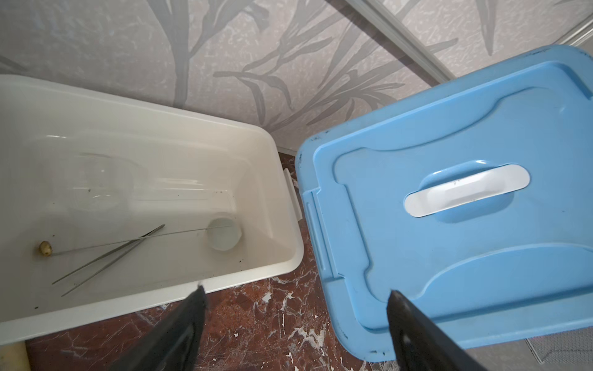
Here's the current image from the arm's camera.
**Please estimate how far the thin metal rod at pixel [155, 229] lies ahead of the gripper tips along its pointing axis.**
230 mm

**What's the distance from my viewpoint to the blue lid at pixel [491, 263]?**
165 mm

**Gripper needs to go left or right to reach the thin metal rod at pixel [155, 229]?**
left

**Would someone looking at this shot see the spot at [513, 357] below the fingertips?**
yes

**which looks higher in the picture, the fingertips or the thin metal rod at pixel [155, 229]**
the thin metal rod at pixel [155, 229]

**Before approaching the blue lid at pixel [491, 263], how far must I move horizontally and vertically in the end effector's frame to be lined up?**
right 157 mm, down 38 mm

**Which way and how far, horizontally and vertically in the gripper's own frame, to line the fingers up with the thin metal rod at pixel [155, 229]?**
left 238 mm, down 138 mm

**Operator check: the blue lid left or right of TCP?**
right

